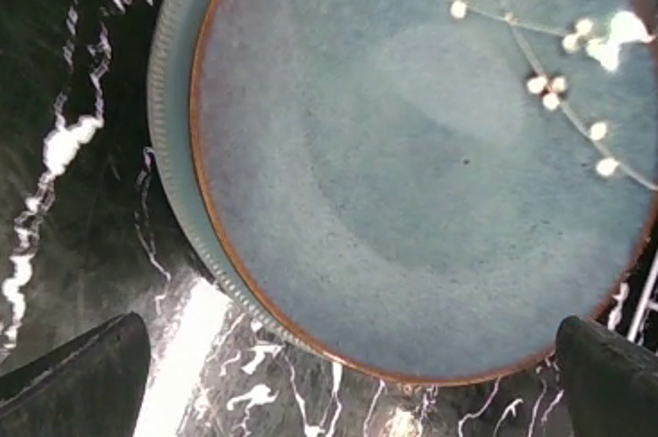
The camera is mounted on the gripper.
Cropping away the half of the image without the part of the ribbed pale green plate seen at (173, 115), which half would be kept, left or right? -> left
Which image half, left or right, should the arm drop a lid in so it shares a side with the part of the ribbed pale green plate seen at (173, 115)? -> left
